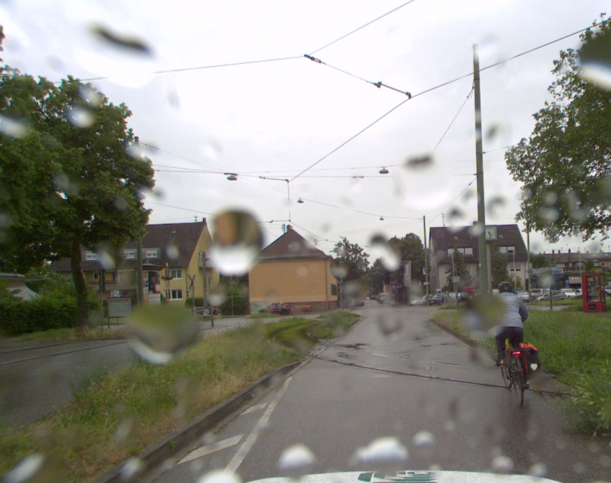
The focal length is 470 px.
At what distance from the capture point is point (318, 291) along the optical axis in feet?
200

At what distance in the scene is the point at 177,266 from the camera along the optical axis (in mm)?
67005

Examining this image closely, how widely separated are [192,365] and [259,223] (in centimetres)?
1629

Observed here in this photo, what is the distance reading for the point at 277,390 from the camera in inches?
311

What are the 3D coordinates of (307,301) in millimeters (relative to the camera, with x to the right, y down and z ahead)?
(546, 7674, 60888)

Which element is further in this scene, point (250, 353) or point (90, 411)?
point (250, 353)

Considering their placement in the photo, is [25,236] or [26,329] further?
[26,329]

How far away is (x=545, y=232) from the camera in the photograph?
1103 inches

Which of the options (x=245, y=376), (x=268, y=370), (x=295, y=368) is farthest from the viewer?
(x=295, y=368)

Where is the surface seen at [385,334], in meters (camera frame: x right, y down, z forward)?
(3.30, 3.72, 18.79)

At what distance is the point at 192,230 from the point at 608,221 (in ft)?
187

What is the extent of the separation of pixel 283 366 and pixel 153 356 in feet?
7.70

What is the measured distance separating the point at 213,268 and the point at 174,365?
65728 millimetres

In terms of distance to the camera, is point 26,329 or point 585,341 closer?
point 585,341

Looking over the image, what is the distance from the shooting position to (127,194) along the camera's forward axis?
23.5 metres

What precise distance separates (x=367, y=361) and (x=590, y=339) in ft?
15.9

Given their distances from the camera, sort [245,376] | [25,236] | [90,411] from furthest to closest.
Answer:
[25,236]
[245,376]
[90,411]

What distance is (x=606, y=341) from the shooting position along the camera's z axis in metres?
7.80

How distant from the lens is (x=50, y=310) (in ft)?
98.7

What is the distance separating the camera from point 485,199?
1869cm

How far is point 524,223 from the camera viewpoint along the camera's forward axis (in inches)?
1068

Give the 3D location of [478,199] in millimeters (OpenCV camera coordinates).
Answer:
(7097, -1703, 18677)

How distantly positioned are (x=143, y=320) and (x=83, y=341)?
5691 mm
